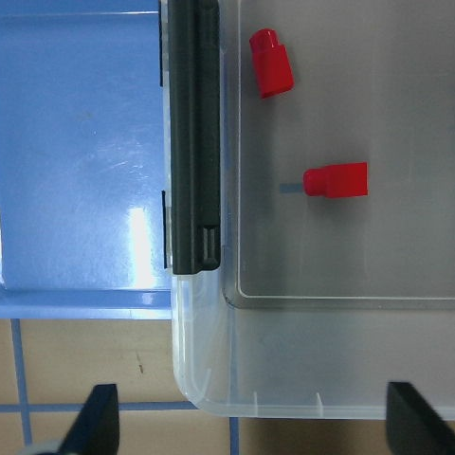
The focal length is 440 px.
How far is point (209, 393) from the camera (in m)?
0.312
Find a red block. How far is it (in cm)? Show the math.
Location: (270, 59)
Edge pixels: (262, 30), (278, 93)
Size in pixels = √((278 − 262)² + (93 − 30)²) = 65 px
True size ≈ 6.0 cm
Distance = focal length × true size / size in pixels = 440 × 6.0 / 65 = 40.6 cm
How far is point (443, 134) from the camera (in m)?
0.440
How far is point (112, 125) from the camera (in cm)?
45.3
